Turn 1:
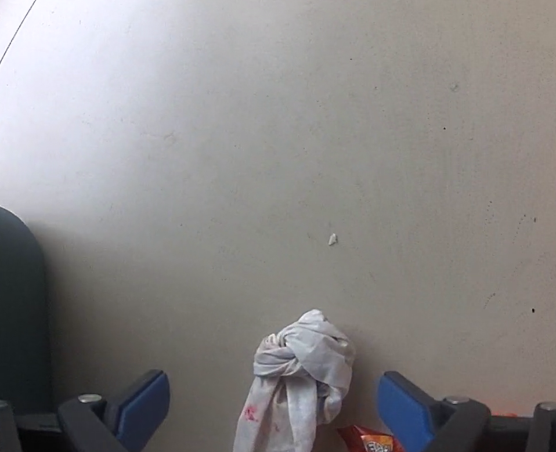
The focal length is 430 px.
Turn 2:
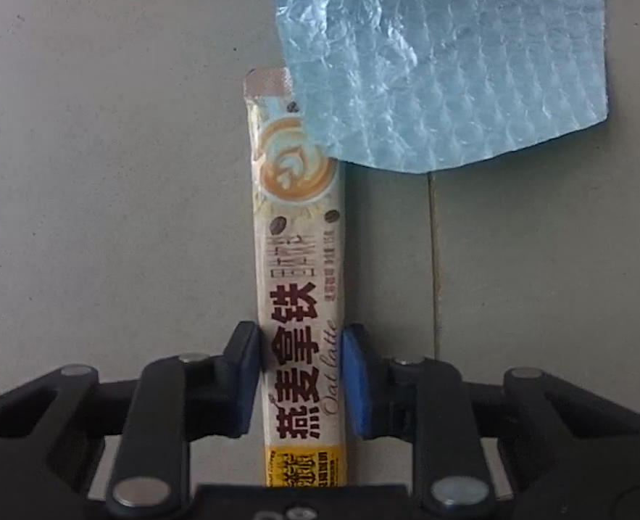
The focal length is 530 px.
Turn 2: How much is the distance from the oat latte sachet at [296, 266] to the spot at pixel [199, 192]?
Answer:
They're about 0.046 meters apart.
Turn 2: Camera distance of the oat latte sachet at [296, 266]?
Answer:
0.137 meters.
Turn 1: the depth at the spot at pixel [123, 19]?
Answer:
Looks like 0.324 meters.
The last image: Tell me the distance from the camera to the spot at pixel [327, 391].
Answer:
The depth is 0.141 meters.
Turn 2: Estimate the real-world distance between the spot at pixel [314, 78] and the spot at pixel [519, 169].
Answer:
Close to 0.076 meters.
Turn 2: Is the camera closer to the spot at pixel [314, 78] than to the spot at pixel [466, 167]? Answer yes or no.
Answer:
Yes
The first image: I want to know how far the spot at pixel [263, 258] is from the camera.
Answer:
Looks like 0.254 meters.
